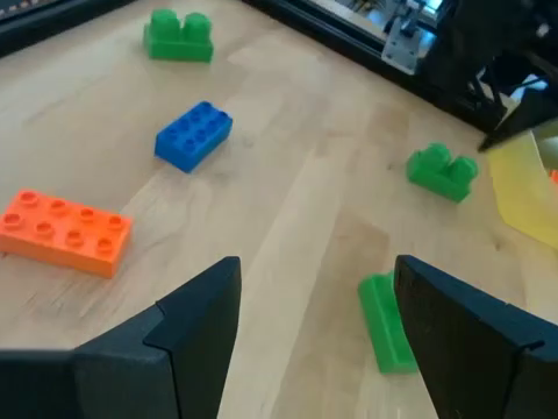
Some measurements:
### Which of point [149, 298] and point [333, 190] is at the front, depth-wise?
point [149, 298]

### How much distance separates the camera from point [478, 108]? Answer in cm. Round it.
51

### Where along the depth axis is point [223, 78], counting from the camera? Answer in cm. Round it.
39

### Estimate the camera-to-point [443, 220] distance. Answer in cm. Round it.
36

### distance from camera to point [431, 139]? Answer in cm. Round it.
45

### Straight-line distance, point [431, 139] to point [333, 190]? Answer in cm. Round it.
19

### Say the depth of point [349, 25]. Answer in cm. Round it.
54

